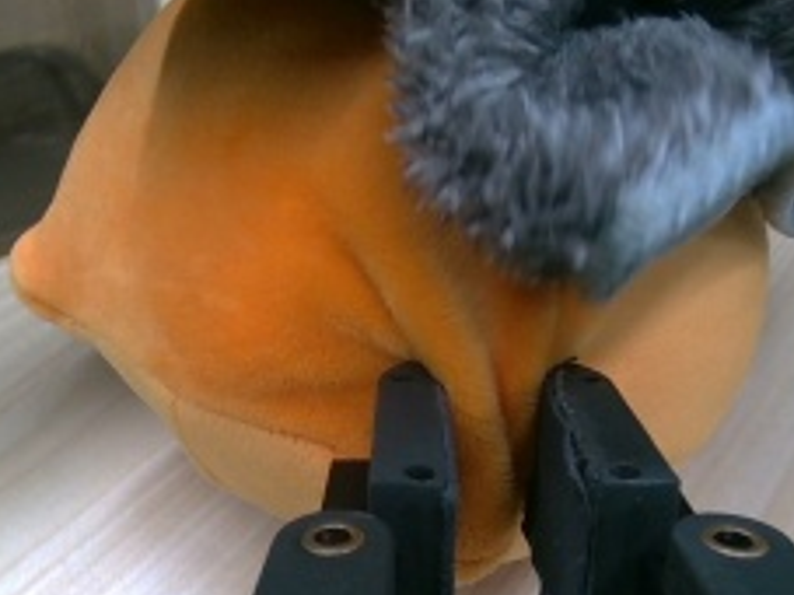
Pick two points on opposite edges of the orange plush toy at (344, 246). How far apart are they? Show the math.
Real size ≈ 13.4 cm
Opposite edges: (73, 159), (742, 375)
Size in the image = √((742 − 73)² + (375 − 159)²) = 703 px
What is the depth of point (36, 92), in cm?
28.4
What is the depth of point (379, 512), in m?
0.08
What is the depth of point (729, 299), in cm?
13.8
